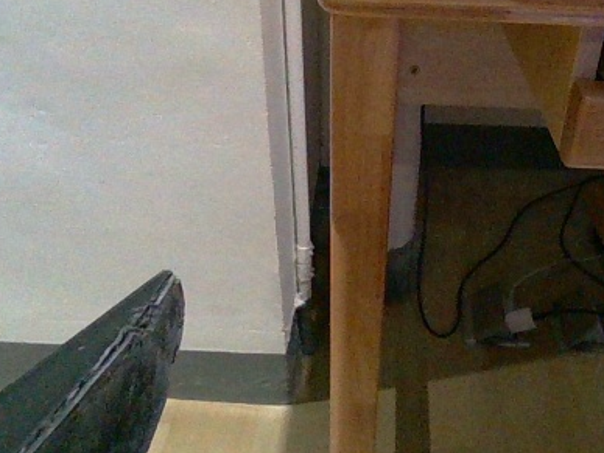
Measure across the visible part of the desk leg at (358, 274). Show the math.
Physical size ≈ 3.6 cm
Edge pixels: (331, 274), (383, 275)
Apparent size = sqrt((383 - 331)^2 + (275 - 274)^2) = 52 px
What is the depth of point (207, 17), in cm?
64.9
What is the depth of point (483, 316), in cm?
108.8
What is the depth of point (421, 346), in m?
1.043
